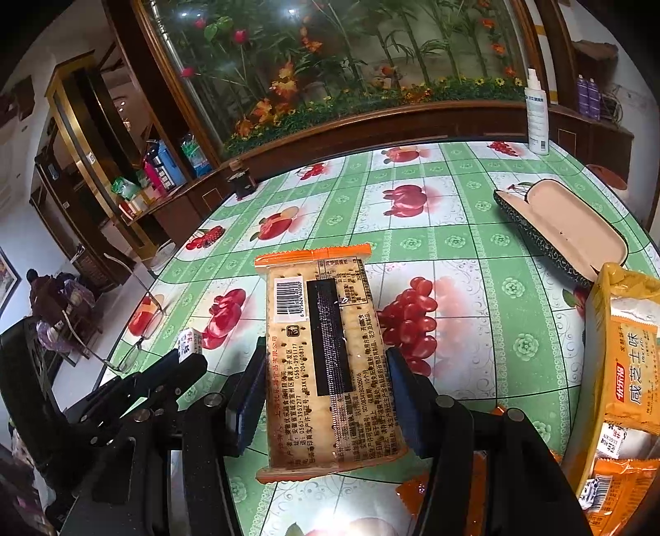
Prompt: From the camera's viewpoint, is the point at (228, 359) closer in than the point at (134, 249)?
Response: yep

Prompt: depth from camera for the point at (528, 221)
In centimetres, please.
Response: 17.5 centimeters

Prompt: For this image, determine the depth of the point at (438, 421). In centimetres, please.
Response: 6.7 centimeters

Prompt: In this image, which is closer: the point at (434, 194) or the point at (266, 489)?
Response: the point at (266, 489)

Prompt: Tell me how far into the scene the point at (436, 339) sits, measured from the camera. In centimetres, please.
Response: 17.9 centimeters

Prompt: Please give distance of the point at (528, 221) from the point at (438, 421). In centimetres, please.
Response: 21.2 centimeters

